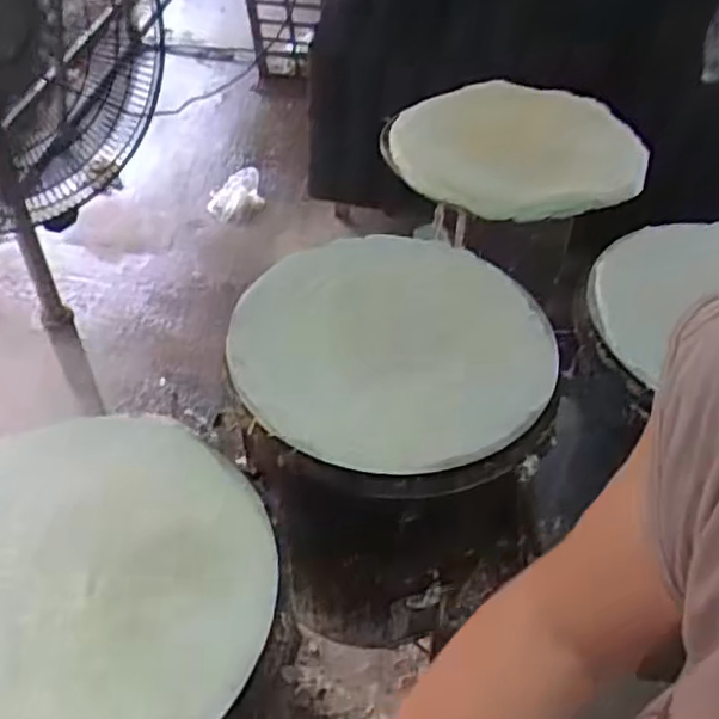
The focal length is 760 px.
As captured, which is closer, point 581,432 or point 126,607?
point 126,607

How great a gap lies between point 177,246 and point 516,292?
1712 millimetres

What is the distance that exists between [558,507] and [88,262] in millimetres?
1720

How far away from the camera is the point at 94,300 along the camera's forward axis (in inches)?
86.79

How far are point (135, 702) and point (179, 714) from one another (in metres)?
0.041

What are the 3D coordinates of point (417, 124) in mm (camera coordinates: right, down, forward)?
(96, -387, 1251)

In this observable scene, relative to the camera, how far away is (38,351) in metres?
2.041

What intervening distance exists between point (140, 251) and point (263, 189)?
0.517 m

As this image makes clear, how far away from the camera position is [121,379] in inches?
78.76

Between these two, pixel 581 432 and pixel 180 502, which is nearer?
pixel 180 502

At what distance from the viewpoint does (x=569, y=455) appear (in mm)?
1136

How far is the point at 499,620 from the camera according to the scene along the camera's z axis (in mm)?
452

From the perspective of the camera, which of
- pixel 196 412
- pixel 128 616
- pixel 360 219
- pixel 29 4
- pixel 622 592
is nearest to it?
pixel 622 592

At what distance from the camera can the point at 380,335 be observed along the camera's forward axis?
93.2 centimetres

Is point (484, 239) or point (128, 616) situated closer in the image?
point (128, 616)

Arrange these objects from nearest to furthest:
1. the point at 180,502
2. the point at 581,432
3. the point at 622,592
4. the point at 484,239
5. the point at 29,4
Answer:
1. the point at 622,592
2. the point at 180,502
3. the point at 29,4
4. the point at 581,432
5. the point at 484,239

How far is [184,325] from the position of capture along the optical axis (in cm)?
220.8

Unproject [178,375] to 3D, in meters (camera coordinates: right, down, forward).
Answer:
(-0.484, 0.043, 2.031)

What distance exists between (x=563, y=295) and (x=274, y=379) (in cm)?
67.3

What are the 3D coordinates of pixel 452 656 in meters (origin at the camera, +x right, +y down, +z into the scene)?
(0.056, 0.179, 0.457)

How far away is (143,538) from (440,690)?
0.384 m

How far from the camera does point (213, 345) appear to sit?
216.8 centimetres

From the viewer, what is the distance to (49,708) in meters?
0.637
